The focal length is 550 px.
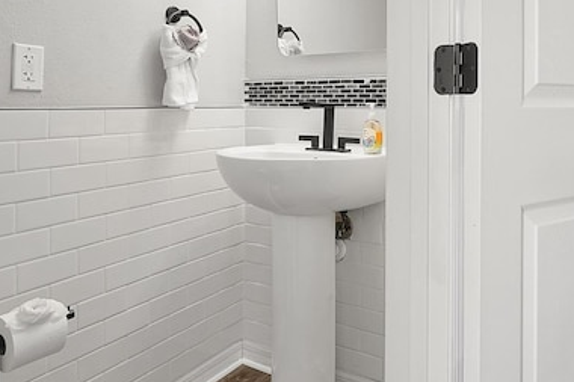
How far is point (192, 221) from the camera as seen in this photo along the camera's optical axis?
202cm

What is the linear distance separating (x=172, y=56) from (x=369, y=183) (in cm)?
76

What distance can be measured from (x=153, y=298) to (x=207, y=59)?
849 mm

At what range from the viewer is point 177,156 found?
6.33 ft

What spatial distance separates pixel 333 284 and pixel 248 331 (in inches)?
25.0

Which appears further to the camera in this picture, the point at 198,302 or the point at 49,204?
the point at 198,302

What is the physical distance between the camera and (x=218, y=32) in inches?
80.8

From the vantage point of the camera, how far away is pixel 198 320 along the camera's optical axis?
2.08m

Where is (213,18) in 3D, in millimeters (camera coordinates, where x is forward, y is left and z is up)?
(2026, 268, 641)

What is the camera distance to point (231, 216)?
2.19m

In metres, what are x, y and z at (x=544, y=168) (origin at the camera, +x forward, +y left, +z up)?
(0.94, -0.47, 0.04)

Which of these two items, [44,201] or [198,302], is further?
[198,302]

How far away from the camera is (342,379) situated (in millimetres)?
2038

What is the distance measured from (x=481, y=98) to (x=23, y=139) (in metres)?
1.16

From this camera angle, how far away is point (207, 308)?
6.93 feet

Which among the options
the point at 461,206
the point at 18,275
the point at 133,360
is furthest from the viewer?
the point at 133,360

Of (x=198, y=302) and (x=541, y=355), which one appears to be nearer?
(x=541, y=355)

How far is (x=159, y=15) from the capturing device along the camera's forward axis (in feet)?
5.97

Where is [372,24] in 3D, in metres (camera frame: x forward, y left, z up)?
(1.83, -0.30, 0.58)

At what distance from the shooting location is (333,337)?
179 cm

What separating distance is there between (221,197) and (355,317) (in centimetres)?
67

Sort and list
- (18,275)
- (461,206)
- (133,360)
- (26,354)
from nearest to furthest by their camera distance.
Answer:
(461,206), (26,354), (18,275), (133,360)

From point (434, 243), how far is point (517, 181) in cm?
18
